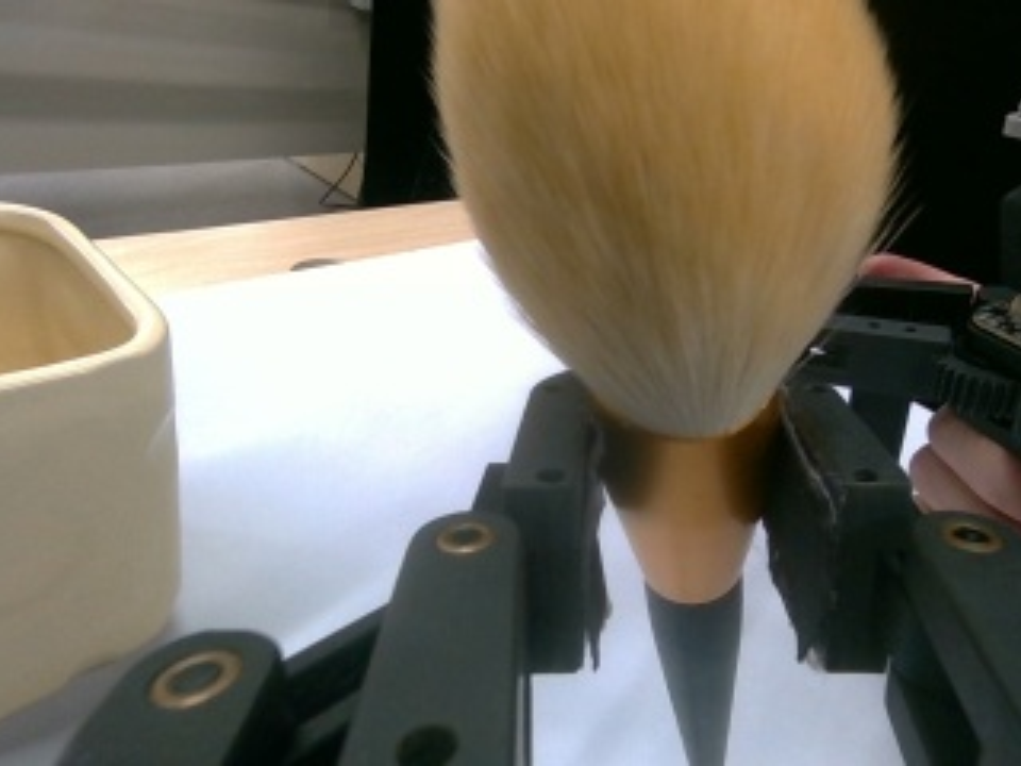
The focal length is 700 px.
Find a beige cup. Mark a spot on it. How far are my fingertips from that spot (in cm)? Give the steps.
Where the fingertips would meet: at (672, 429), depth ≈ 11.4 cm
Beige cup: at (55, 394), depth ≈ 14.2 cm
Forward = object depth - fingertip depth = 14.2 - 11.4 = 2.8 cm
Right of the fingertips ≈ -12.5 cm
Down from the fingertips ≈ -0.5 cm
Distance = √(forward² + right² + down²) = √(2.8² + (-12.5)² + (-0.5)²) = 12.8 cm
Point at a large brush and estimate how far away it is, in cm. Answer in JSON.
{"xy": [671, 126], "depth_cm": 6.1}
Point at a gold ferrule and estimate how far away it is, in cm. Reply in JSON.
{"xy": [684, 486], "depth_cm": 9.2}
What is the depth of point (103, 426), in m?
0.154
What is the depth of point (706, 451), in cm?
8.9
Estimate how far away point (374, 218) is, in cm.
54.2
